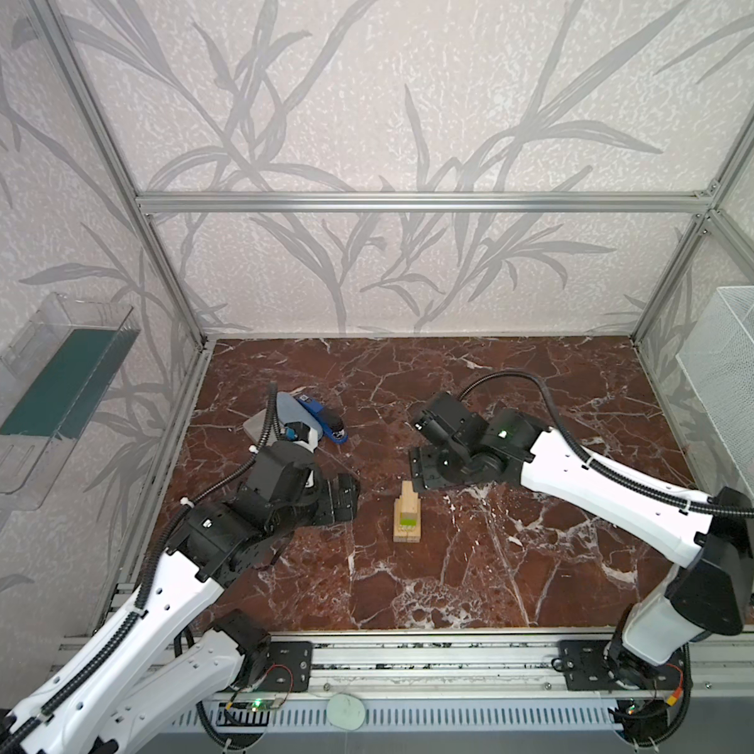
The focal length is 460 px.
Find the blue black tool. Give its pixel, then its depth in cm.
(332, 425), 101.2 cm
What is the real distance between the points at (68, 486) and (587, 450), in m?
0.844
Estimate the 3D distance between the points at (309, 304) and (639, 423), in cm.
85.5
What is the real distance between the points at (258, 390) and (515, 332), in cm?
70.5
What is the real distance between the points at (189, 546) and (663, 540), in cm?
48.1
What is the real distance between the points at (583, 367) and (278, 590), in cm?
87.8
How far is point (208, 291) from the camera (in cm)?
116.6
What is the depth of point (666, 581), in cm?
54.0
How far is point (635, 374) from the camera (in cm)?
116.9
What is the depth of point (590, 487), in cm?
48.6
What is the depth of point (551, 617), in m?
0.806
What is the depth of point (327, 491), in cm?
64.4
